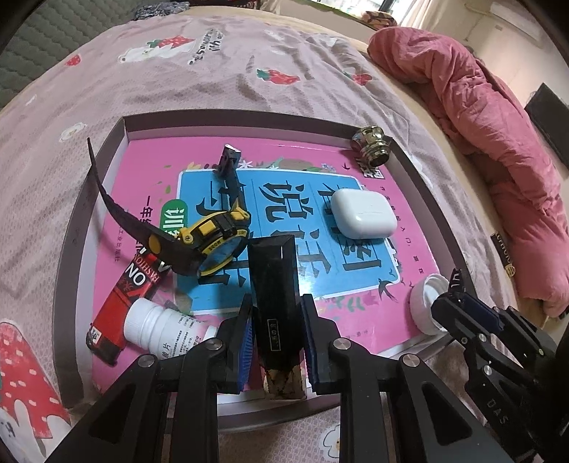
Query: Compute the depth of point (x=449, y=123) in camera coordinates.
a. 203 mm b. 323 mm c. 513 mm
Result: c
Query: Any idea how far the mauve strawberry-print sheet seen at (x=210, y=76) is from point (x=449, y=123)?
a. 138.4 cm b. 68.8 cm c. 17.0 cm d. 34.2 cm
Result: b
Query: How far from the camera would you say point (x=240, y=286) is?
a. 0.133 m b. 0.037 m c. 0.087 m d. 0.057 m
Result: a
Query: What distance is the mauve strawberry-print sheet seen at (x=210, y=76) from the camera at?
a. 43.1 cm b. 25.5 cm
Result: b
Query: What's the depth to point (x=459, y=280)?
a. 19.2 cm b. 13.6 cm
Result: b
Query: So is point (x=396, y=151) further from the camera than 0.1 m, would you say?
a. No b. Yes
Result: b
